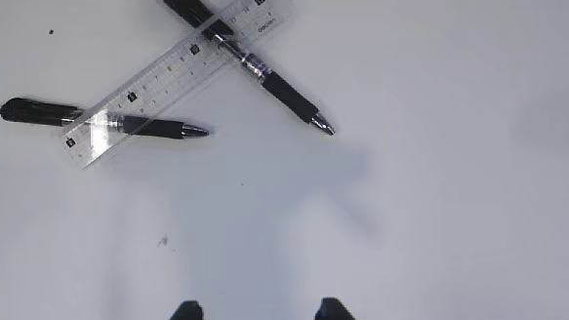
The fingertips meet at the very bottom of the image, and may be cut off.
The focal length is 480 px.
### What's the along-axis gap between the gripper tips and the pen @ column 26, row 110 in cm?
around 22.0cm

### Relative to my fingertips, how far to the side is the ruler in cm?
left by 3.3cm

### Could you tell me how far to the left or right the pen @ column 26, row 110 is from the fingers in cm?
left by 14.5cm

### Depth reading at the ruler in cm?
around 30.1cm

